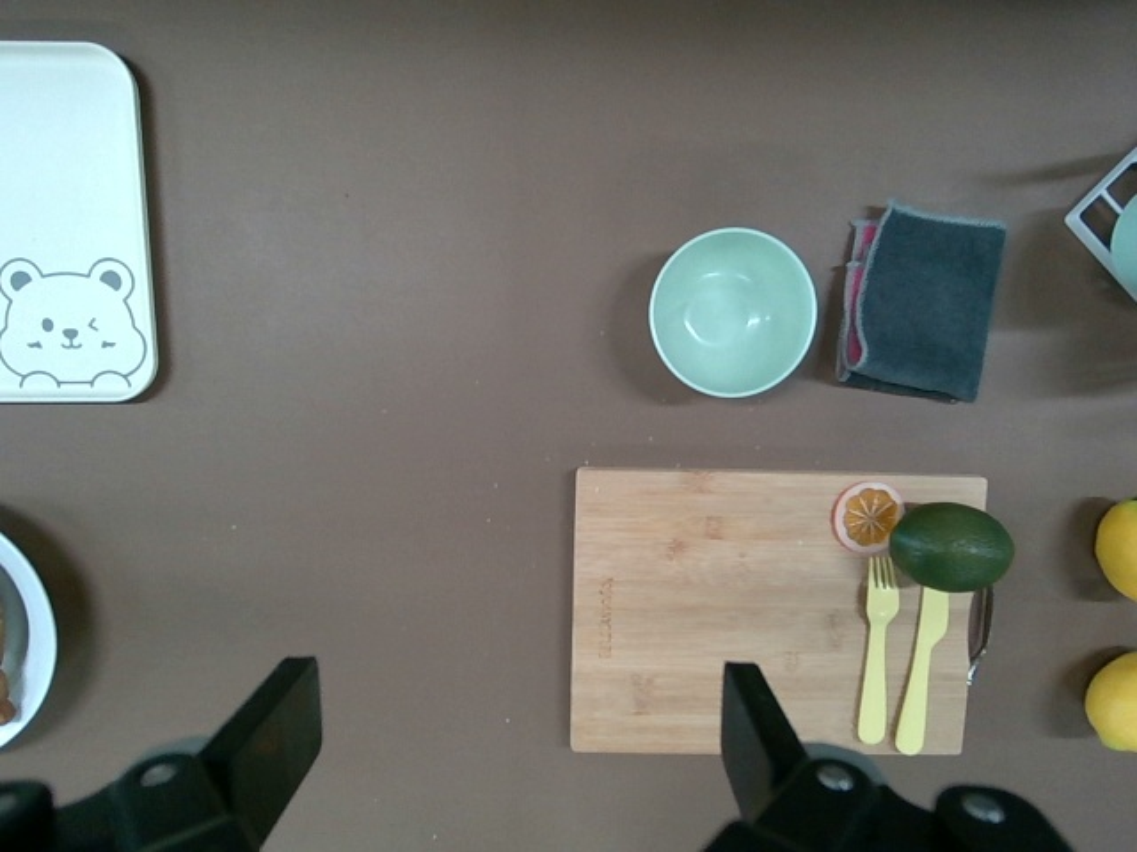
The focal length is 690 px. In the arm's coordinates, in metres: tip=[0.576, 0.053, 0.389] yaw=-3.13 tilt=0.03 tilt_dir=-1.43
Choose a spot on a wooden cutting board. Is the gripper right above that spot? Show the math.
Wooden cutting board: pixel (704, 568)
Spot straight below the gripper: (556, 462)
Error right in the picture: about 0.117 m
Error up in the picture: about -0.085 m
Picture right, in the arm's axes = (cos(yaw), sin(yaw)) = (cos(-3.13), sin(-3.13)) = (-1.000, -0.012)
Picture up, in the arm's axes = (-sin(yaw), cos(yaw)) = (0.012, -1.000)
Move = error right * picture right + error up * picture up = 0.117 * (-1.000, -0.012) + (-0.085) * (0.012, -1.000) = (-0.118, 0.084) m
Goal = tip + move = (0.576, 0.053) + (-0.118, 0.084) = (0.458, 0.137) m
Length of the move = sqrt((-0.118)^2 + 0.084^2) = 0.145 m
Lined up (within 0.02 m)? 0.145 >= 0.02, so no
